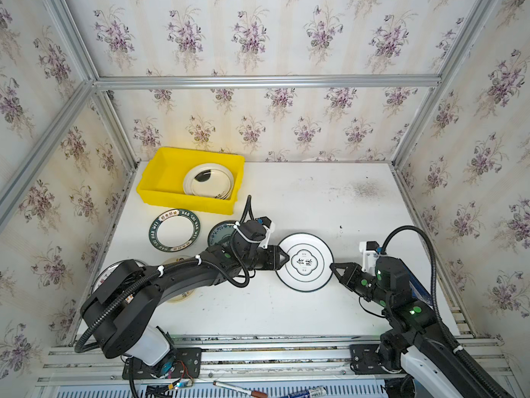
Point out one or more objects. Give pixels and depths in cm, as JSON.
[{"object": "aluminium rail base", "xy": [269, 367], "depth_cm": 74.1}, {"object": "yellow plastic bin", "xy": [199, 181], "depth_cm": 111.4}]
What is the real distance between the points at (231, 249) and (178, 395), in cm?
39.8
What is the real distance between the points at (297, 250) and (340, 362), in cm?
31.7
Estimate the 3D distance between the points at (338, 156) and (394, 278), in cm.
75.7
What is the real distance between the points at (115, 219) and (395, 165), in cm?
123.3
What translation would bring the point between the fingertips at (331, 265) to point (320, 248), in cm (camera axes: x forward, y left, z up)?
3.5, 2.4, 4.3
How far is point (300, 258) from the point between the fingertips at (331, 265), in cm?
9.2
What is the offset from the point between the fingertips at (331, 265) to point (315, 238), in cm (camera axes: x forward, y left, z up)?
4.6, 3.5, 7.2
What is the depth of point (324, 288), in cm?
78.2
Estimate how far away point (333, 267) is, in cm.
80.7
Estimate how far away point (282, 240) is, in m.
0.86
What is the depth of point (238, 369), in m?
0.73
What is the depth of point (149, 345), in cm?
56.0
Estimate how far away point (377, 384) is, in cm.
71.9
